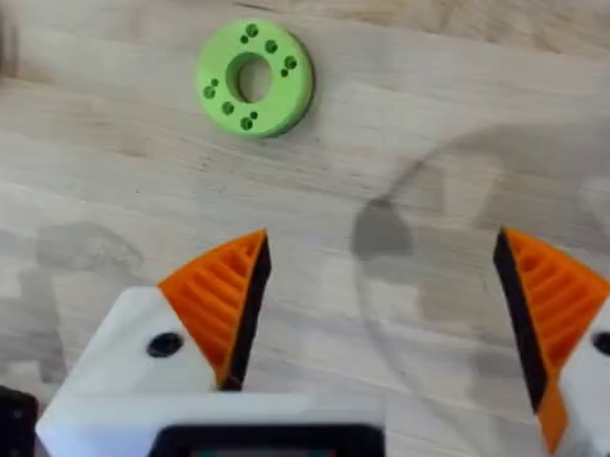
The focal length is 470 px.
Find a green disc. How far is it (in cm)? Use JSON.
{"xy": [249, 39], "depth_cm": 35.3}
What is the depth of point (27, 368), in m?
0.441
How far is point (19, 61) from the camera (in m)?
0.406
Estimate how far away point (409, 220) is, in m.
0.369
